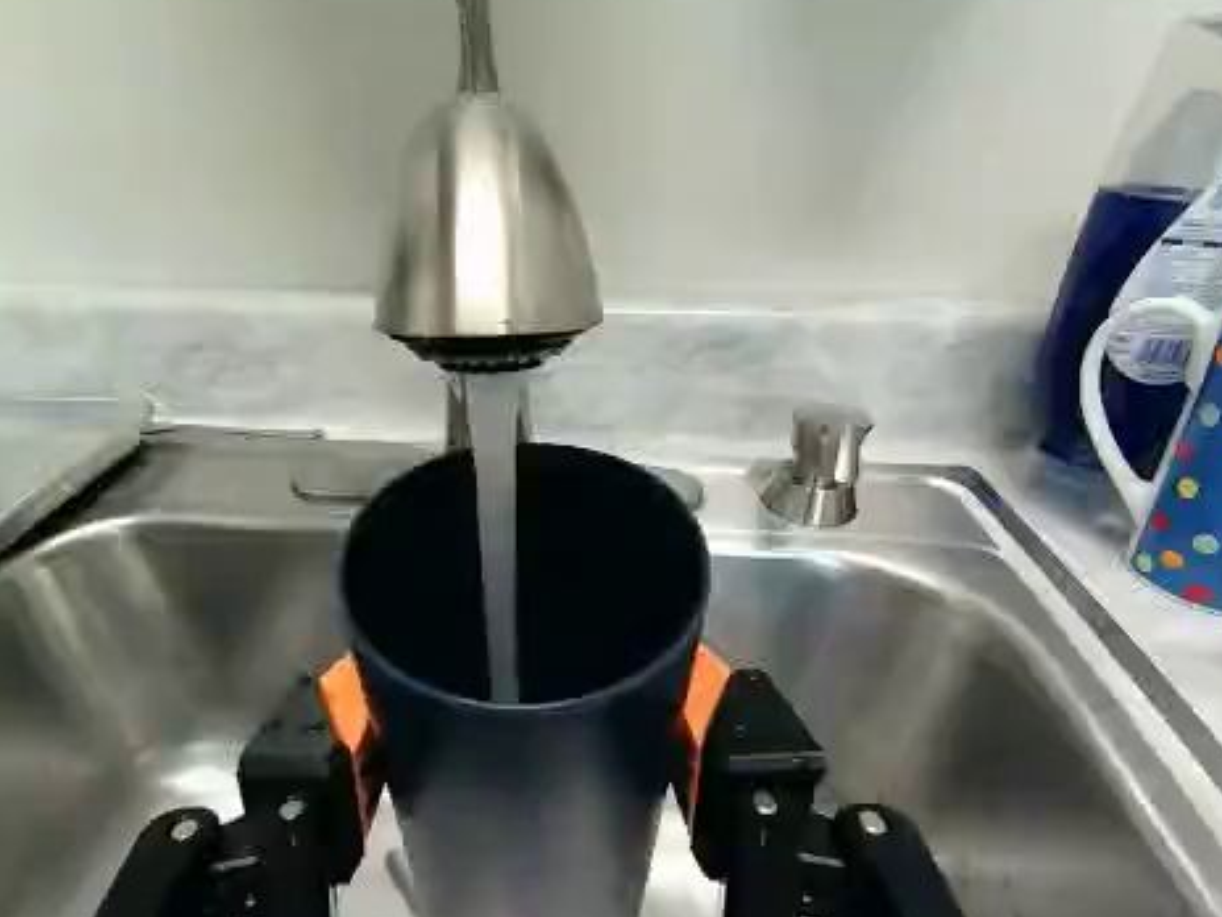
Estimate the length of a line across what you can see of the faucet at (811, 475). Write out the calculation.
True size ≈ 6.7 cm
Opposite edges: (803, 522), (825, 408)
Apparent size = √((825 − 803)² + (522 − 408)²) = 116 px
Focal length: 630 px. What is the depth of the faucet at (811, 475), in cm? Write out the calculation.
Depth = focal length × true size ÷ apparent size = 630 × 6.7 ÷ 116 = 36.4 cm
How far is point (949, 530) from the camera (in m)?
0.368
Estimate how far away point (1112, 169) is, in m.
0.337
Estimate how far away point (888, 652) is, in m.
0.348
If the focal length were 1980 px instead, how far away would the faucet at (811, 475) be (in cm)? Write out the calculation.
Depth = focal length × true size ÷ apparent size = 1980 × 6.7 ÷ 116 = 114.4 cm
